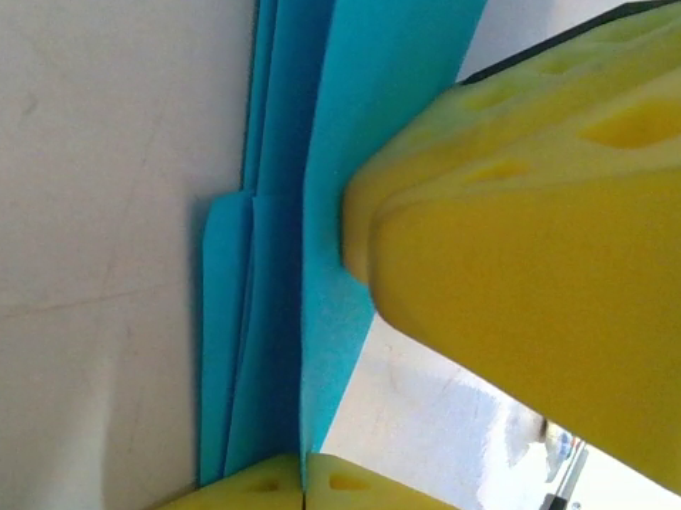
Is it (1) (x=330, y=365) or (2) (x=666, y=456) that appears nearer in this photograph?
(2) (x=666, y=456)

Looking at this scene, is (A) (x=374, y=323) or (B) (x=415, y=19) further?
(A) (x=374, y=323)

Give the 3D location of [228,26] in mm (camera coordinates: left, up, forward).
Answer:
(14, 28, 68)

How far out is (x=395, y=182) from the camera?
0.243 feet

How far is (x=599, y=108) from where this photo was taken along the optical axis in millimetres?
65

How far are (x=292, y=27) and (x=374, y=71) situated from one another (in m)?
0.01

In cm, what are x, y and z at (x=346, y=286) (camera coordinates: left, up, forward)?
(-0.1, -0.5, 8.6)

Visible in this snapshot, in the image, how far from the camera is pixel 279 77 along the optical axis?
2.76 inches

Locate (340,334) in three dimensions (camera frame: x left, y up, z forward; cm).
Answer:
(0.0, -1.3, 9.0)

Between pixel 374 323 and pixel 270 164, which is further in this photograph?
pixel 374 323

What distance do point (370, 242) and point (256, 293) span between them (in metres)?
0.02

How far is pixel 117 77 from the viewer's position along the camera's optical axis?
0.06 metres

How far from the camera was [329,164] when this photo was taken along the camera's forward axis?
7.4 cm

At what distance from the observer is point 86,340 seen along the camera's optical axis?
0.06m

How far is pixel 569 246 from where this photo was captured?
2.09 inches

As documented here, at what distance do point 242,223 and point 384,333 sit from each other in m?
0.06

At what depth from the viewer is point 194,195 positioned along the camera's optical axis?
0.07 m

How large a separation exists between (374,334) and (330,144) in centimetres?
5.6

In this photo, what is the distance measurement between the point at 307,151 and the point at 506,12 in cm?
10.0

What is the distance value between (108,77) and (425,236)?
0.04 m

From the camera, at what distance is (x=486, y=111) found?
79mm

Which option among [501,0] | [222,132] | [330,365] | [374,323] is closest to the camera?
[222,132]

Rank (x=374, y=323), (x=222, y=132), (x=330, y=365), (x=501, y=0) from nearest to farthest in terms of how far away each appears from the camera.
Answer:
(x=222, y=132) → (x=330, y=365) → (x=374, y=323) → (x=501, y=0)
